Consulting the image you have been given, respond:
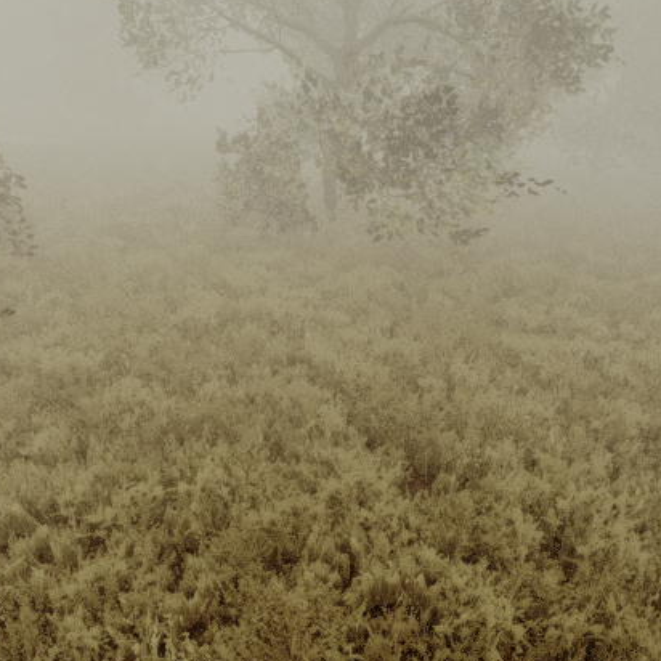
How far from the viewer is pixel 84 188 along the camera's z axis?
57.9 feet

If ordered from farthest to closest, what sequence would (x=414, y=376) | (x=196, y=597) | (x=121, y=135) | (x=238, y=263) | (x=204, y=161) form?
(x=121, y=135) → (x=204, y=161) → (x=238, y=263) → (x=414, y=376) → (x=196, y=597)

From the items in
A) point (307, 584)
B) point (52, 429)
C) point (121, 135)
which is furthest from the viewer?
point (121, 135)

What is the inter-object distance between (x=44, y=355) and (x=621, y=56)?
32086 millimetres

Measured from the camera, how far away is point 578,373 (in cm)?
658

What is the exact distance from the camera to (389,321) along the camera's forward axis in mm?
8360

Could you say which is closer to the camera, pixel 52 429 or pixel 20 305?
pixel 52 429

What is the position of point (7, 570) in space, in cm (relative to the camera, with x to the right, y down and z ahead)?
(-237, 177, 361)

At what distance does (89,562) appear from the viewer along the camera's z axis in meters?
3.31

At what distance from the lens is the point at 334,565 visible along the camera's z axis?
3847mm

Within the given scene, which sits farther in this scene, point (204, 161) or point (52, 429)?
point (204, 161)

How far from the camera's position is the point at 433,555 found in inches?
153

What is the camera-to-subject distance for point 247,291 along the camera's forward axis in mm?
9073

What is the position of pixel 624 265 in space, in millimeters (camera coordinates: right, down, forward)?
(7319, -1525, 12930)

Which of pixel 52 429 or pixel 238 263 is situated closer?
pixel 52 429

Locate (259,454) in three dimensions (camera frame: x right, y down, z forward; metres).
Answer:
(-0.66, 1.18, 4.69)

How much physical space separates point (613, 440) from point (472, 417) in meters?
1.78

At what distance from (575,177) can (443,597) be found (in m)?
30.3

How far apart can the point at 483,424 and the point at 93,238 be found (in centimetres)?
1016

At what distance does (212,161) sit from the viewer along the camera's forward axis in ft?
84.7

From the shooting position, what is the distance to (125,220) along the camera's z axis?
46.0 feet

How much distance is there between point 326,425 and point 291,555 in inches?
57.2

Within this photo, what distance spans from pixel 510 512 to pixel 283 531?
1.82 m
